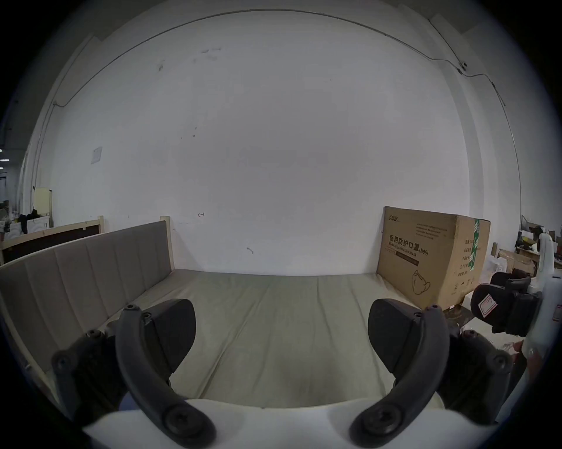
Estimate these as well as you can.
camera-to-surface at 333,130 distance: 38 inches
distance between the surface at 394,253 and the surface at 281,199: 32 inches
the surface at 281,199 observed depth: 40 inches
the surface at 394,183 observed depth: 40 inches
